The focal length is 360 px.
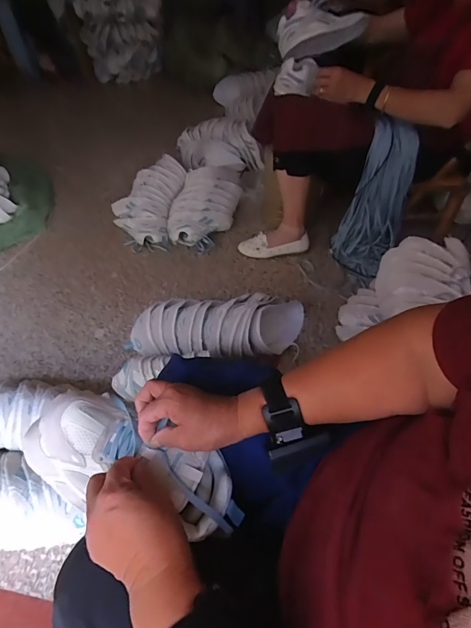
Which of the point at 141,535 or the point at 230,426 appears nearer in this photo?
the point at 141,535

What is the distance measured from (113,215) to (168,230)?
29.1cm

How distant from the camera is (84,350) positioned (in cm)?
102.3

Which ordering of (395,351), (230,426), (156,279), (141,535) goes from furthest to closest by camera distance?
(156,279)
(230,426)
(395,351)
(141,535)

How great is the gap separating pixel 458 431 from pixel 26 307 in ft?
3.972

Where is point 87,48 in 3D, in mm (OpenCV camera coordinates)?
(-933, -1666, 2288)

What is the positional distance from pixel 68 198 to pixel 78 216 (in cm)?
13.3

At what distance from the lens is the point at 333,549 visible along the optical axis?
28.2 centimetres

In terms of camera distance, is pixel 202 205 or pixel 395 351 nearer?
pixel 395 351

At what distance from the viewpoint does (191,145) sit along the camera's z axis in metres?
1.517

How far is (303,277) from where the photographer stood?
1.186m

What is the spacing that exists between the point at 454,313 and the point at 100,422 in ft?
1.209

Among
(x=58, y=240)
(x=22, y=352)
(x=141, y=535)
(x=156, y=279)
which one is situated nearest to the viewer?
(x=141, y=535)

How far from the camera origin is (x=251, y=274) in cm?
119.4

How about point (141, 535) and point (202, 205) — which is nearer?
point (141, 535)

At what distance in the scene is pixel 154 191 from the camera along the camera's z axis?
4.273 ft

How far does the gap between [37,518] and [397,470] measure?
0.663 meters

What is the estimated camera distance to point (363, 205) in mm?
1085

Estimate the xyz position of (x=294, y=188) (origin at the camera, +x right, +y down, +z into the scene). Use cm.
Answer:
(17.3, -36.9, 108.7)

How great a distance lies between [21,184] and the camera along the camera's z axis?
158.8cm

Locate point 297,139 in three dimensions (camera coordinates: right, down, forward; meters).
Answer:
(0.175, -0.497, 1.061)

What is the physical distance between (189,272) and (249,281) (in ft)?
0.682

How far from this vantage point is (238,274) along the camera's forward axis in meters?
1.203
